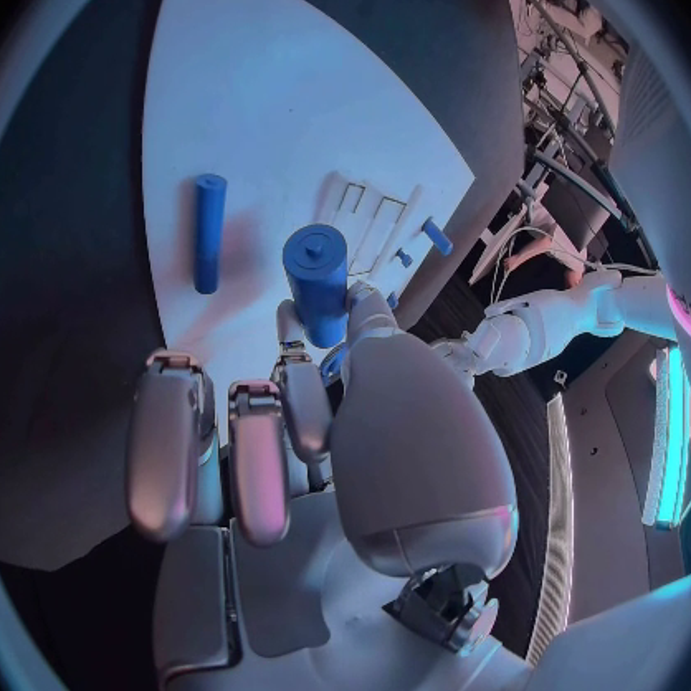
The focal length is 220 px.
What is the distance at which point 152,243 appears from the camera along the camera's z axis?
78 mm

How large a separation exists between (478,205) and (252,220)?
1.544 ft

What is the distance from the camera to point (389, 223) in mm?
185

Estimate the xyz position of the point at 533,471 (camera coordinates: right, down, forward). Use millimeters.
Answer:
(1668, 870, 1423)

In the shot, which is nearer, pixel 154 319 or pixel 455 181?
pixel 154 319

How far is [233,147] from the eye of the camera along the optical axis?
3.14 inches

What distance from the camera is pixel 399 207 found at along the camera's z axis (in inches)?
6.84

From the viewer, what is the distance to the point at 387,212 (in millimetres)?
172

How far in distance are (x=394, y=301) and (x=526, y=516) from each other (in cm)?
183.2

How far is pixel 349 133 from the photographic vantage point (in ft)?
0.38

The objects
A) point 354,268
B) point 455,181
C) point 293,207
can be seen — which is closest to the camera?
point 293,207

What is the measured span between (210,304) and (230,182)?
6.7cm

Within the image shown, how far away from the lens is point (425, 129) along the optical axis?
15.0 cm

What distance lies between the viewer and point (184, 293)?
4.31 inches

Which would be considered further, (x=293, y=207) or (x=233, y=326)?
(x=233, y=326)

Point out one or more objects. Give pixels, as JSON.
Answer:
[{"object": "blue cylinder", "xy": [318, 276]}]

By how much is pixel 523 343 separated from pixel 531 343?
0.03 m

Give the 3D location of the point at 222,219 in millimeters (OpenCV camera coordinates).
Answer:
(-57, -48, 88)
